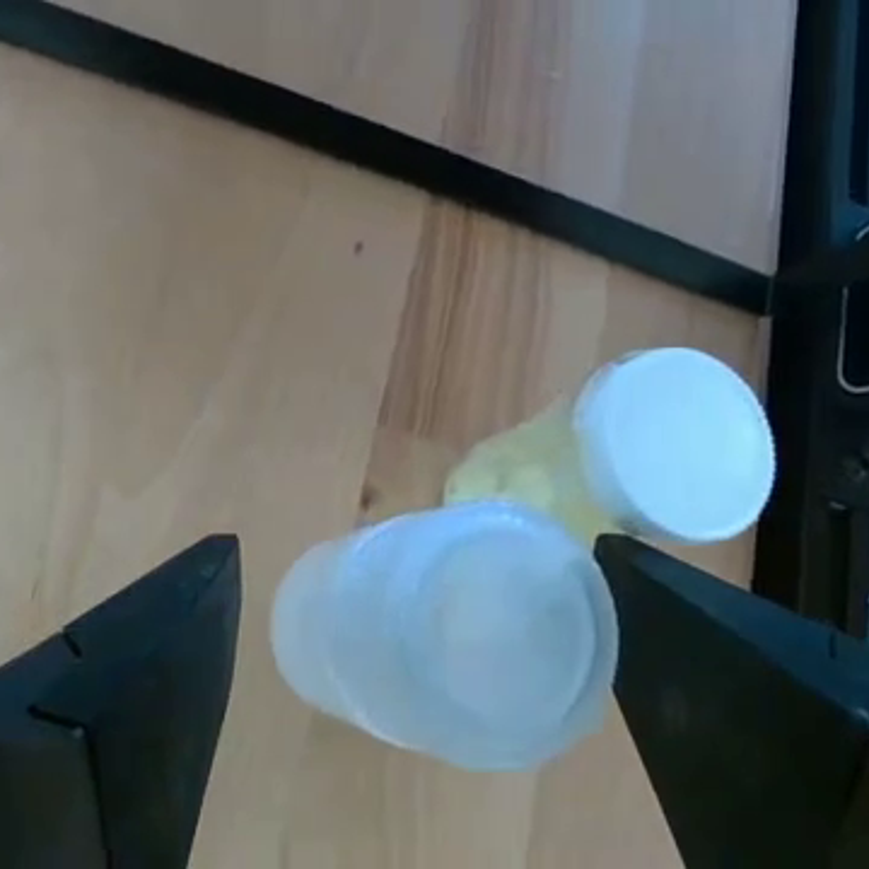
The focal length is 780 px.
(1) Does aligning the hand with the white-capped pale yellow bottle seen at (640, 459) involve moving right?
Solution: Yes
